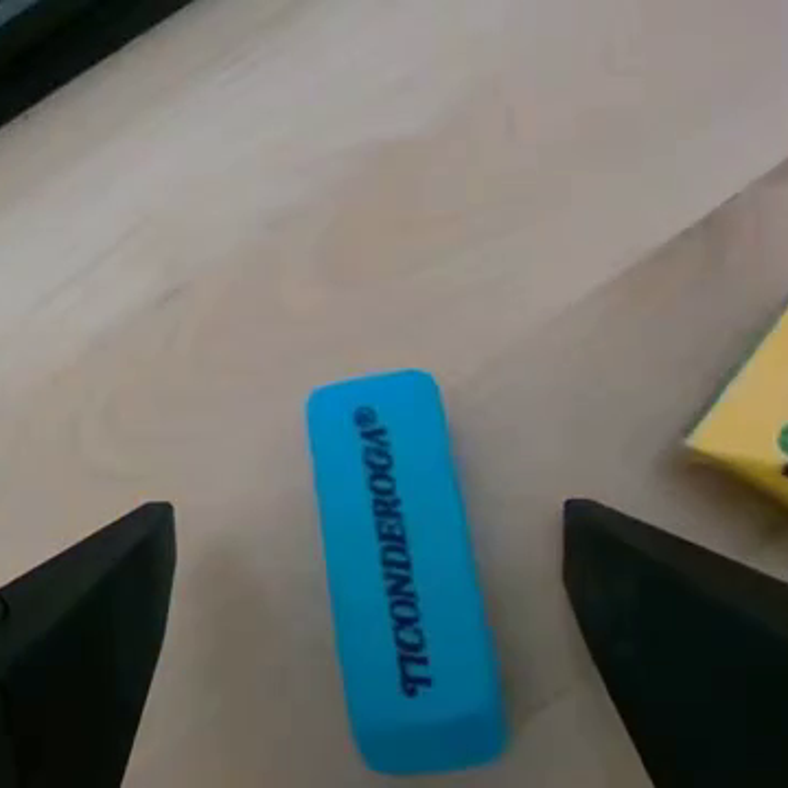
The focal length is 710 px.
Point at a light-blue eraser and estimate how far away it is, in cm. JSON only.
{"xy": [406, 572], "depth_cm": 9.2}
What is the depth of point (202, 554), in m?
0.11
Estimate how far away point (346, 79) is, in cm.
12.6
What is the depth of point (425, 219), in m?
0.12
